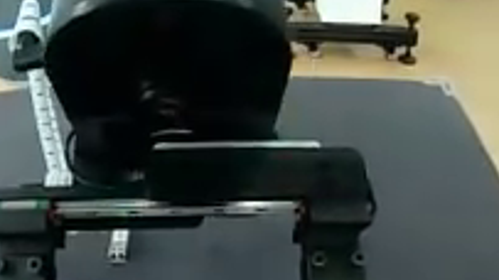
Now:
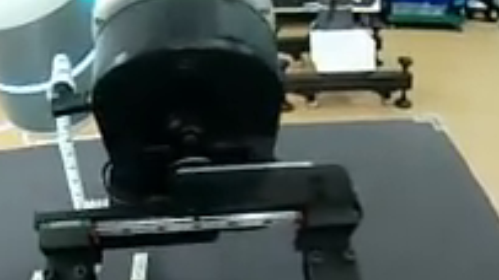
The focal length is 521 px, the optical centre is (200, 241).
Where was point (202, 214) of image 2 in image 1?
[183, 200]
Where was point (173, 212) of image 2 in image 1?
[148, 195]
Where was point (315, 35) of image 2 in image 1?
out of view
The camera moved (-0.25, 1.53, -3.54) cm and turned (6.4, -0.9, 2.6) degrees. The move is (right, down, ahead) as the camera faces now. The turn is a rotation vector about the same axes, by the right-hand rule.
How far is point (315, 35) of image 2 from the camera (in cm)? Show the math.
Same point in image 1: out of view, so can't triangulate
Estimated depth ≈ 217.1 cm
